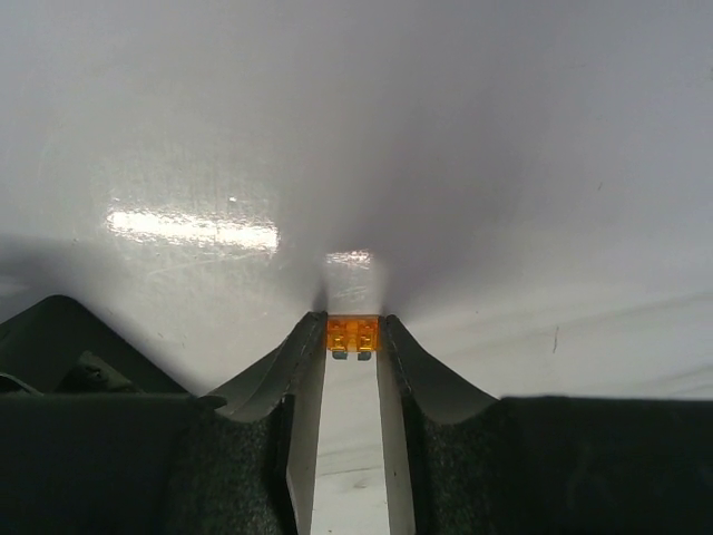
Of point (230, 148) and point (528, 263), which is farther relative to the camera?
point (528, 263)

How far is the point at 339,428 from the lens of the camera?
194 millimetres

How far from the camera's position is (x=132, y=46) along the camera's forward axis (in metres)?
0.099

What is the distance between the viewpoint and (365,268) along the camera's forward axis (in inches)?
5.46

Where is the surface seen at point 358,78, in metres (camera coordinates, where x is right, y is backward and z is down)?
(0.000, -0.104, -0.046)

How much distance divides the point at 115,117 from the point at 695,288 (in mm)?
184

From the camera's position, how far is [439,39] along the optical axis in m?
0.099

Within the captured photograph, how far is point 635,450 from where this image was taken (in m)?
0.031

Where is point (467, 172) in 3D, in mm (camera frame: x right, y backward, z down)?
(29, -119, -27)

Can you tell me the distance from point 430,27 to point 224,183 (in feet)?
0.215

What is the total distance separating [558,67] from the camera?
0.338ft

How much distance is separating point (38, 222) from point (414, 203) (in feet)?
0.363

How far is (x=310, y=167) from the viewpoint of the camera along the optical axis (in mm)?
118

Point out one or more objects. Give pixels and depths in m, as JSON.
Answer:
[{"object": "small orange fuse", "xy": [350, 332], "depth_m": 0.150}]

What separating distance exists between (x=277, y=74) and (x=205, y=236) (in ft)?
0.175

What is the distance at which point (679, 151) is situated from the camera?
0.116 metres

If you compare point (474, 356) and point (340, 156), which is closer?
point (340, 156)

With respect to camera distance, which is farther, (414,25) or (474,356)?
(474,356)
